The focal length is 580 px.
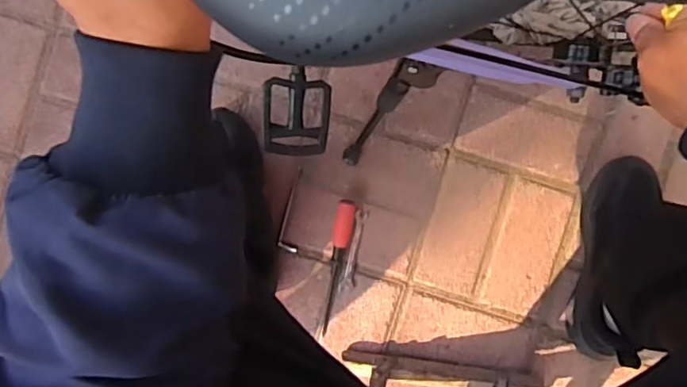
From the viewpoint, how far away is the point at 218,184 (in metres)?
0.269

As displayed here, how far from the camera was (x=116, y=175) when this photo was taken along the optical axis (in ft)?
0.777

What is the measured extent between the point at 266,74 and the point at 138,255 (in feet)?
2.096

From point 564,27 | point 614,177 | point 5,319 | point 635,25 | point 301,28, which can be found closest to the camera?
point 301,28

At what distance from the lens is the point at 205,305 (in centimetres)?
27.2

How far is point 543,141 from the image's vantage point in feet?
2.728

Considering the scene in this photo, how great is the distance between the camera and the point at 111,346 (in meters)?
0.243

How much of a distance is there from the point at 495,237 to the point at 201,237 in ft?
2.126

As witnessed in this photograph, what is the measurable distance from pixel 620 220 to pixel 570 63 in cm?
31.2

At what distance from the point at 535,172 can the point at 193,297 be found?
669mm

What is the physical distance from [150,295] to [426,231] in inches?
24.54

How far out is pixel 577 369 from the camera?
0.833 m

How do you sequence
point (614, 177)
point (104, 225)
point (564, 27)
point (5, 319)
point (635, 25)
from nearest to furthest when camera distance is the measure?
point (104, 225) < point (5, 319) < point (635, 25) < point (564, 27) < point (614, 177)

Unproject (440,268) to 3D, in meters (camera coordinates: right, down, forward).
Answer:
(0.141, 0.108, 0.837)

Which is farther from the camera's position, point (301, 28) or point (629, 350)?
point (629, 350)

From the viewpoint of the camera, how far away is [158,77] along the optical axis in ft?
0.760

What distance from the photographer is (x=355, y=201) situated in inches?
32.79

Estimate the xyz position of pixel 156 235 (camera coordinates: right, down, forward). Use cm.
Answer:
(-7.7, 1.7, 23.9)

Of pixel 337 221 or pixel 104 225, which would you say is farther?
pixel 337 221

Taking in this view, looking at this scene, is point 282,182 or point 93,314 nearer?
point 93,314

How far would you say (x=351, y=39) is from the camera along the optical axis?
0.393ft

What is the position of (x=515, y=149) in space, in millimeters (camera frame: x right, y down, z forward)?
(247, -63, 833)
